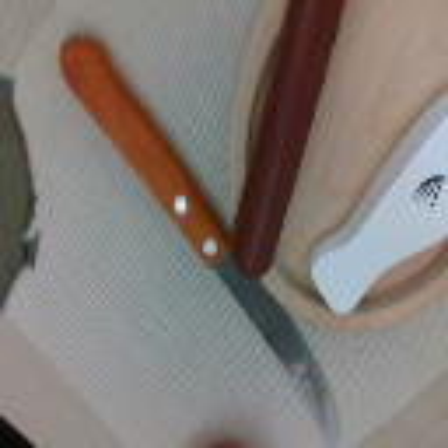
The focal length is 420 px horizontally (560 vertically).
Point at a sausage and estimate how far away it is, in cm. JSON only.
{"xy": [288, 124], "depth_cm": 17.4}
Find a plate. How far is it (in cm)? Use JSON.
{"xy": [376, 78], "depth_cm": 19.0}
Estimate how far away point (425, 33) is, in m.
0.184
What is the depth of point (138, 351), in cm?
24.5
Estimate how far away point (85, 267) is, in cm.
23.1
